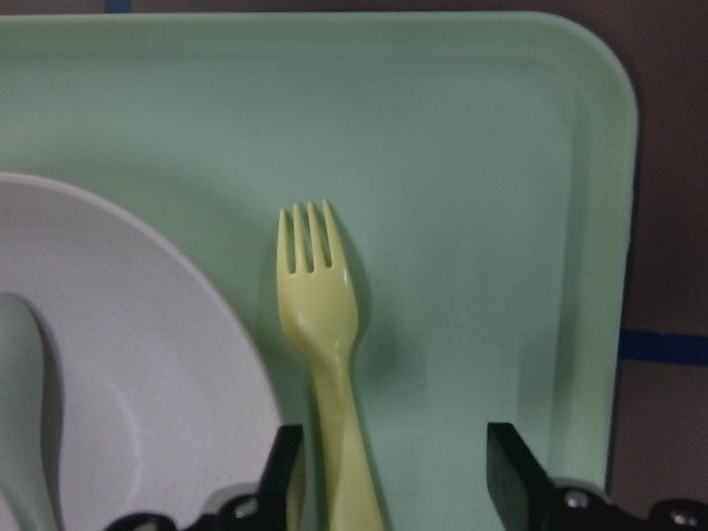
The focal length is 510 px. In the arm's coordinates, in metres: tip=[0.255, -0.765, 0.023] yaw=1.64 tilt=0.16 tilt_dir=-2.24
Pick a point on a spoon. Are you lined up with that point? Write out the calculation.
Spoon: at (23, 481)
Where the gripper would land: (397, 436)
Gap right in the image ≈ -0.132 m
Gap up in the image ≈ -0.016 m
Image right, in the arm's axes = (cos(yaw), sin(yaw)) = (cos(1.64), sin(1.64)) = (-0.069, 0.998)
Image up, in the arm's axes = (-sin(yaw), cos(yaw)) = (-0.998, -0.069)
Move = gap right × image right + gap up × image up = -0.132 × (-0.069, 0.998) + (-0.016) × (-0.998, -0.069) = (0.025, -0.131) m
Target = tip + move = (0.255, -0.765) + (0.025, -0.131) = (0.280, -0.896) m
Length of the move = √(0.025² + (-0.131)²) = 0.133 m
Lined up (within 0.02 m)? 0.133 ≥ 0.02, so no
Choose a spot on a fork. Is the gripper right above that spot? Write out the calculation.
Fork: at (318, 310)
Where the gripper would land: (397, 436)
Gap right in the image ≈ -0.025 m
Gap up in the image ≈ 0.044 m
Image right, in the arm's axes = (cos(yaw), sin(yaw)) = (cos(1.64), sin(1.64)) = (-0.069, 0.998)
Image up, in the arm's axes = (-sin(yaw), cos(yaw)) = (-0.998, -0.069)
Move = gap right × image right + gap up × image up = -0.025 × (-0.069, 0.998) + 0.044 × (-0.998, -0.069) = (-0.042, -0.028) m
Target = tip + move = (0.255, -0.765) + (-0.042, -0.028) = (0.213, -0.793) m
Length of the move = √((-0.042)² + (-0.028)²) = 0.050 m
Lined up (within 0.02 m)? 0.050 ≥ 0.02, so no
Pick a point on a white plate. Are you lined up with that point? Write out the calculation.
White plate: at (163, 417)
Where the gripper would land: (397, 436)
Gap right in the image ≈ -0.082 m
Gap up in the image ≈ 0.007 m
Image right, in the arm's axes = (cos(yaw), sin(yaw)) = (cos(1.64), sin(1.64)) = (-0.069, 0.998)
Image up, in the arm's axes = (-sin(yaw), cos(yaw)) = (-0.998, -0.069)
Move = gap right × image right + gap up × image up = -0.082 × (-0.069, 0.998) + 0.007 × (-0.998, -0.069) = (-0.001, -0.082) m
Target = tip + move = (0.255, -0.765) + (-0.001, -0.082) = (0.254, -0.847) m
Length of the move = √((-0.001)² + (-0.082)²) = 0.082 m
Lined up (within 0.02 m)? 0.082 ≥ 0.02, so no
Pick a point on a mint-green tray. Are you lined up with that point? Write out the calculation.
Mint-green tray: at (466, 138)
Where the gripper would land: (397, 436)
Gap right in the image ≈ 0.025 m
Gap up in the image ≈ 0.099 m
Image right, in the arm's axes = (cos(yaw), sin(yaw)) = (cos(1.64), sin(1.64)) = (-0.069, 0.998)
Image up, in the arm's axes = (-sin(yaw), cos(yaw)) = (-0.998, -0.069)
Move = gap right × image right + gap up × image up = 0.025 × (-0.069, 0.998) + 0.099 × (-0.998, -0.069) = (-0.101, 0.018) m
Target = tip + move = (0.255, -0.765) + (-0.101, 0.018) = (0.154, -0.747) m
Length of the move = √((-0.101)² + 0.018²) = 0.103 m
Lined up (within 0.02 m)? 0.103 ≥ 0.02, so no
